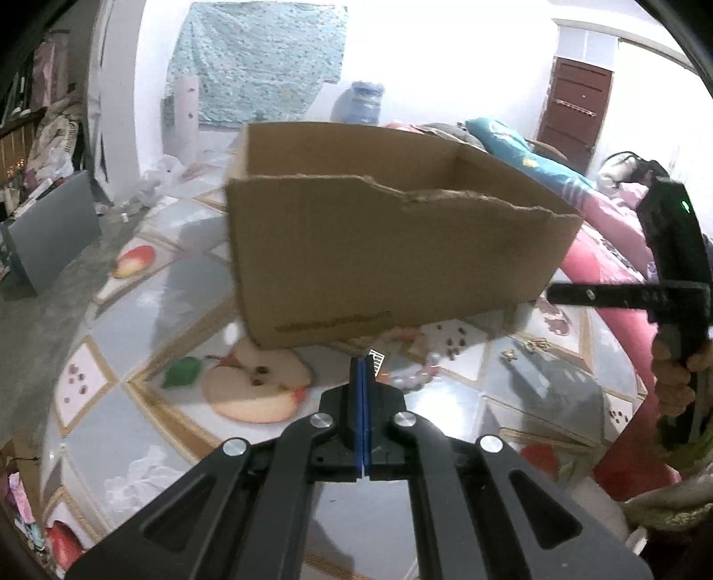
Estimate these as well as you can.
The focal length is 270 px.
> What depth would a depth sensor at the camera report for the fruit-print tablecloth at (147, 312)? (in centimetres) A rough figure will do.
About 17 centimetres.
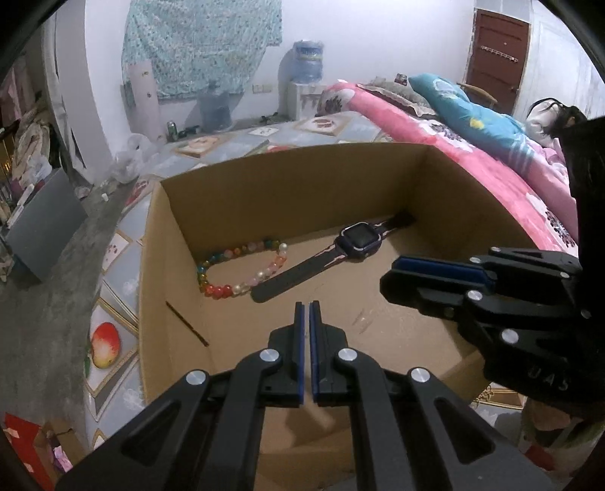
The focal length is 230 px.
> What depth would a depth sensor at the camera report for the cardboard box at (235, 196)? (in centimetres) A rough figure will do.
About 21 centimetres.
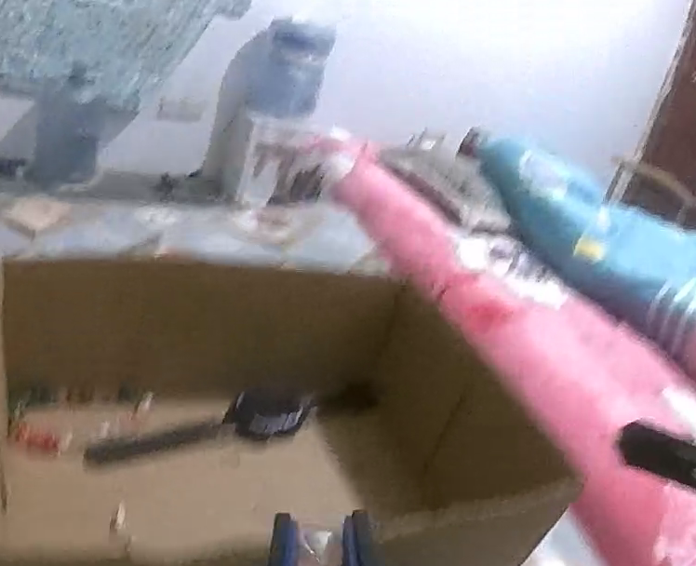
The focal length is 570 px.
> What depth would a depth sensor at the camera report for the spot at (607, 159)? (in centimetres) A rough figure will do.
About 295 centimetres.
